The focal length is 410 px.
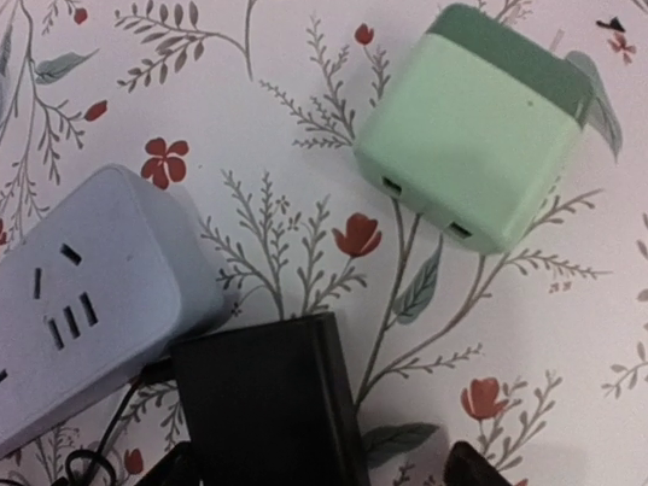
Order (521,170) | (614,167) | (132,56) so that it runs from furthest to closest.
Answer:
(132,56)
(614,167)
(521,170)

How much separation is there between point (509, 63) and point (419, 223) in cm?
4.5

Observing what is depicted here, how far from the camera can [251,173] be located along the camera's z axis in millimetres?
109

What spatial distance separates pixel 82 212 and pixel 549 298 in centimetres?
11.7

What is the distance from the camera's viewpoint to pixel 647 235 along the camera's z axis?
91 mm

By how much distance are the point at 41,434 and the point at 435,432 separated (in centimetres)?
12.9

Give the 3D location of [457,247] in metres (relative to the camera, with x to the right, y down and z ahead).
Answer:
(0.033, 0.001, 0.099)

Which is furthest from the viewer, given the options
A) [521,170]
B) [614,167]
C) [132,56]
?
[132,56]

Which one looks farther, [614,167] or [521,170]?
[614,167]

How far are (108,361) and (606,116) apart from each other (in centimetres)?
14.5

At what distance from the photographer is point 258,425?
0.077 m

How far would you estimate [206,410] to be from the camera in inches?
3.11

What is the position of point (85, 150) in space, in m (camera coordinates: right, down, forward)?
(-0.079, -0.031, 0.119)

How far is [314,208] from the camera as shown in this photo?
4.15 inches

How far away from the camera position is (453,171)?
7.6cm

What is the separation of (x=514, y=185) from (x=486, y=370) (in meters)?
0.049

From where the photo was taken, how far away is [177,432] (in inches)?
4.14

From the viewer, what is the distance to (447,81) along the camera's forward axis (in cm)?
7.6

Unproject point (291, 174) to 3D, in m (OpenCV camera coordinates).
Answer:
(-0.009, -0.018, 0.107)

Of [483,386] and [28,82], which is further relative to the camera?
[28,82]

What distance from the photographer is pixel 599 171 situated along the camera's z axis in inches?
3.74

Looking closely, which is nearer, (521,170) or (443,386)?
(521,170)

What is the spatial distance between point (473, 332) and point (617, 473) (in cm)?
6.6
